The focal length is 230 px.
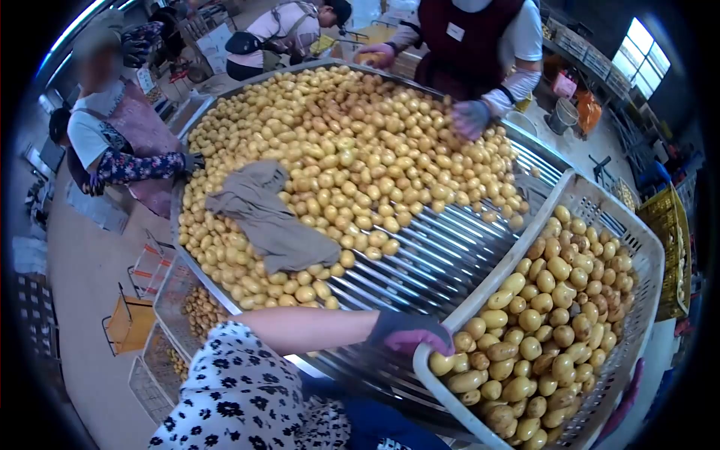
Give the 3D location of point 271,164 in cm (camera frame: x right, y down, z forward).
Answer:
(-23.8, -14.8, 57.8)

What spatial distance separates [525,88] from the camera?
1.651 ft

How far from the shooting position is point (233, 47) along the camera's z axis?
36.17 inches

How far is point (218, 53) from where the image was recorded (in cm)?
209.5

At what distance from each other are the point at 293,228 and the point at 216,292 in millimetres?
301

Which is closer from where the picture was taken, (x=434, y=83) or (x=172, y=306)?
(x=434, y=83)

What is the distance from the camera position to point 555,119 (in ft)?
6.149

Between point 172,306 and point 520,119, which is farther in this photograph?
point 520,119

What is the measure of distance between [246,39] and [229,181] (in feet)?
3.267

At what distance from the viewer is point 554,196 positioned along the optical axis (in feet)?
1.054

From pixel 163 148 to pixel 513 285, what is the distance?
1.103 metres

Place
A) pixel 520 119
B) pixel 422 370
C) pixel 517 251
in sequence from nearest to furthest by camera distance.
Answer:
pixel 422 370 < pixel 517 251 < pixel 520 119

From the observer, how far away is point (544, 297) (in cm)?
28.6

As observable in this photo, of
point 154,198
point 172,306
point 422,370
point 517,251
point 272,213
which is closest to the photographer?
point 422,370

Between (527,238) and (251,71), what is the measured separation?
4.695 ft

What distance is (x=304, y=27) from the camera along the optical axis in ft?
3.127

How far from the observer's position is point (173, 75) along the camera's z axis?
1614 mm

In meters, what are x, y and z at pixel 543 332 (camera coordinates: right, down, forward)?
(0.304, 0.188, 0.256)

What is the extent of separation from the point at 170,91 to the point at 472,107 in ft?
9.910

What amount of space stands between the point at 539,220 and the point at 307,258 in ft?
1.552

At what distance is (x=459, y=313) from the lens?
273mm

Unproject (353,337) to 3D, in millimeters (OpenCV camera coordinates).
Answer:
(-9, 161, 286)
